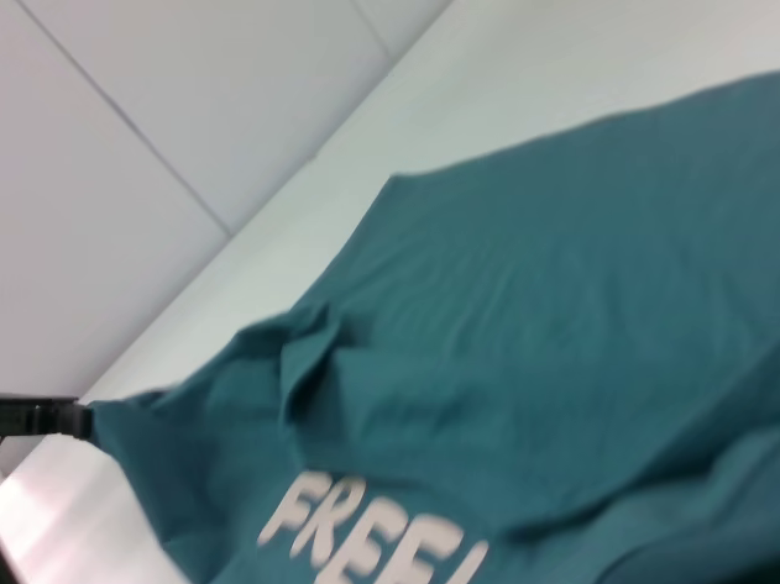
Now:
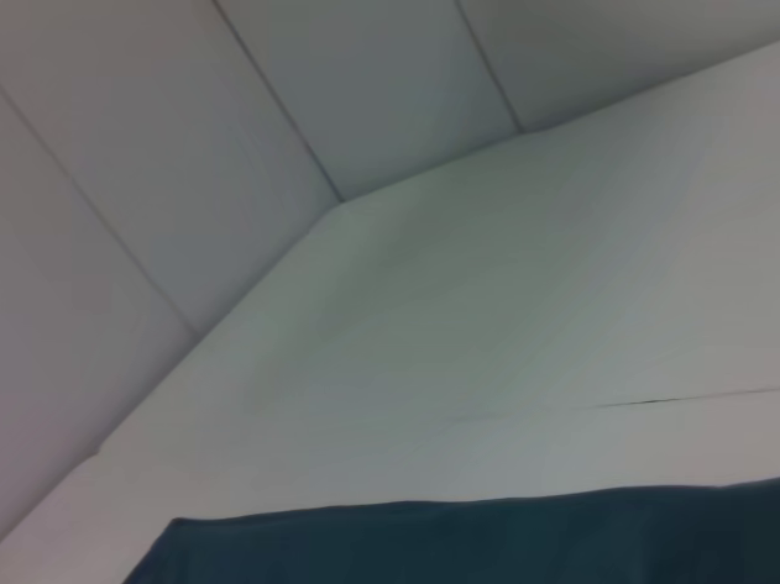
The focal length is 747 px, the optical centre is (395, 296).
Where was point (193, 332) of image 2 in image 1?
[388, 59]
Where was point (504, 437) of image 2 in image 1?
[699, 51]
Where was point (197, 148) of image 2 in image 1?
out of view
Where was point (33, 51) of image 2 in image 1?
out of view
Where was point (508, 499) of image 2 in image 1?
[701, 87]
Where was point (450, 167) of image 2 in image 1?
out of view
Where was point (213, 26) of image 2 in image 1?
out of view
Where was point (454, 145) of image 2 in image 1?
out of view
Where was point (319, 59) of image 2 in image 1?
out of view
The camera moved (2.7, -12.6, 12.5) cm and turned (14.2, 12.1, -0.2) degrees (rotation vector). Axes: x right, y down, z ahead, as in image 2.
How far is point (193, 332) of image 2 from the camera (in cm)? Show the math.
Match in image 1: (388, 59)
Lens distortion: small
With the camera's turn undone = (388, 59) rotated by (-14.2, -12.1, 0.2) degrees = (231, 249)
Parallax in y = 249 − 332 = -83 px
Pixels from centre = 249 − 296 = -47 px
Depth = (focal length × move down − pixels from centre × move ahead) ÷ parallax = (747 × (-12.6) − (-47) × 12.5) ÷ (-83) = (-9412.2 − (-587.5)) ÷ (-83) = -8824.7 ÷ (-83) = 106.3 cm
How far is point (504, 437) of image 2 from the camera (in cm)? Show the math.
Match in image 1: (699, 51)
Lens distortion: small
With the camera's turn undone = (699, 51) rotated by (-14.2, -12.1, 0.2) degrees = (518, 254)
Parallax in y = 254 − 437 = -183 px
Pixels from centre = 254 − 296 = -42 px
Depth = (focal length × move down − pixels from centre × move ahead) ÷ parallax = (747 × (-12.6) − (-42) × 12.5) ÷ (-183) = (-9412.2 − (-525)) ÷ (-183) = -8887.2 ÷ (-183) = 48.6 cm
